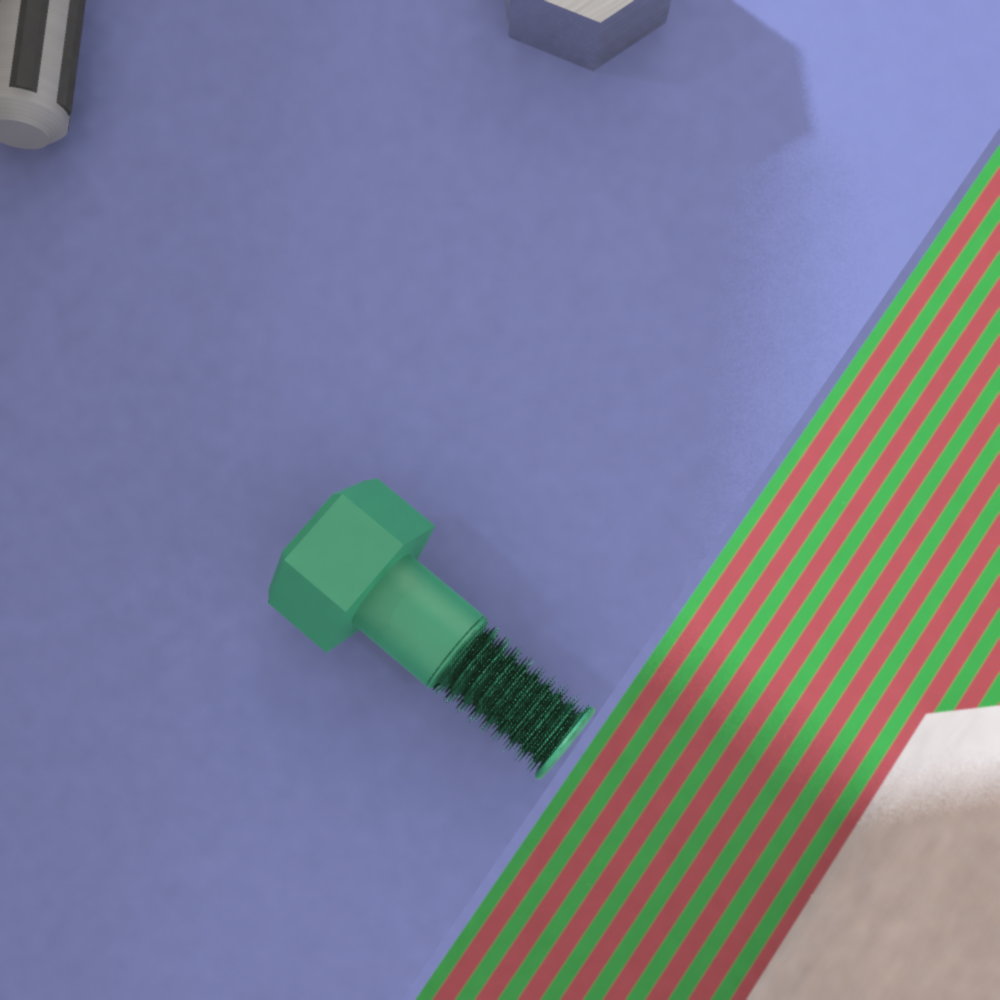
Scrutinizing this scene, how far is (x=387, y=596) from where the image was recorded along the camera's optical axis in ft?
0.677

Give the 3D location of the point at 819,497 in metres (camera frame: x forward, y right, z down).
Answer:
(0.893, 0.230, -0.002)

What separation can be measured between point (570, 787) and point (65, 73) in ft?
2.254

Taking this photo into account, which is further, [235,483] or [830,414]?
[830,414]

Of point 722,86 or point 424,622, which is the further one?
point 722,86

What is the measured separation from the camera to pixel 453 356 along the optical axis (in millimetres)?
236

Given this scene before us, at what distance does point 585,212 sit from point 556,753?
10.6 cm

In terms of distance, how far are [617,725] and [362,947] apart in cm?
65.7

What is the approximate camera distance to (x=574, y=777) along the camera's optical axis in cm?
85.0

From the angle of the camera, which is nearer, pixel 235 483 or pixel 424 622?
pixel 424 622

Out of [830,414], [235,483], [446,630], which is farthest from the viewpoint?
[830,414]

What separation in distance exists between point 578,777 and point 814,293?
0.653 meters

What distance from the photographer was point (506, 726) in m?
0.208

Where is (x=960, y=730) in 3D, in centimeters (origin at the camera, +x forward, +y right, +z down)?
(77.3, 28.7, 14.4)

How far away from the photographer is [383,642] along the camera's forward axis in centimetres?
20.9

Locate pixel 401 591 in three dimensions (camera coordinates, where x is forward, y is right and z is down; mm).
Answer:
(207, -16, 15)

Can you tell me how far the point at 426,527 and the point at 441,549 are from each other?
0.050 feet

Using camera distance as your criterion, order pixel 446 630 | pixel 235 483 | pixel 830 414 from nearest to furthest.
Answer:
pixel 446 630 < pixel 235 483 < pixel 830 414

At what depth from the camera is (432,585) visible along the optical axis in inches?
8.23

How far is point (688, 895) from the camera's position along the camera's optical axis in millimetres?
835

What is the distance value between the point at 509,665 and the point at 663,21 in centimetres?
13.5

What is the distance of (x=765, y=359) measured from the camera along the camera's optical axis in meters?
0.237

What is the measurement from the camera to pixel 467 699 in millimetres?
206
